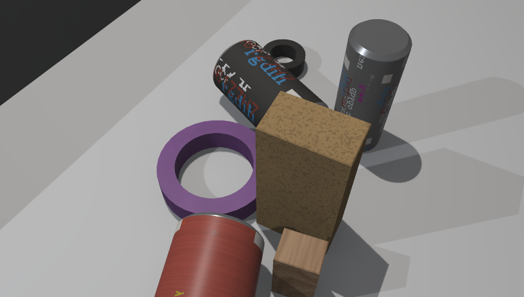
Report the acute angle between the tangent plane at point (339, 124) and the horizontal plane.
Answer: 0°
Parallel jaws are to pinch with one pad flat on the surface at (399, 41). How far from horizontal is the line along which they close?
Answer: 90°
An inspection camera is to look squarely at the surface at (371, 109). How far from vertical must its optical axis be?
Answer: 90°
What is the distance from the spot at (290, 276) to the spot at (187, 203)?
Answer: 120mm
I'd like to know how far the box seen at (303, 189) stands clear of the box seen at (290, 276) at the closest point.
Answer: 20mm
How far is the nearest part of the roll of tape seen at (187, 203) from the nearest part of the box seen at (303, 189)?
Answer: 4mm
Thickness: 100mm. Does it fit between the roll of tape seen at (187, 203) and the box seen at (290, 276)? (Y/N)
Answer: N
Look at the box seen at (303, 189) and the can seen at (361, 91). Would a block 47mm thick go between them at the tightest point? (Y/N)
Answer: Y
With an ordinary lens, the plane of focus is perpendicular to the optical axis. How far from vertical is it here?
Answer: 53°
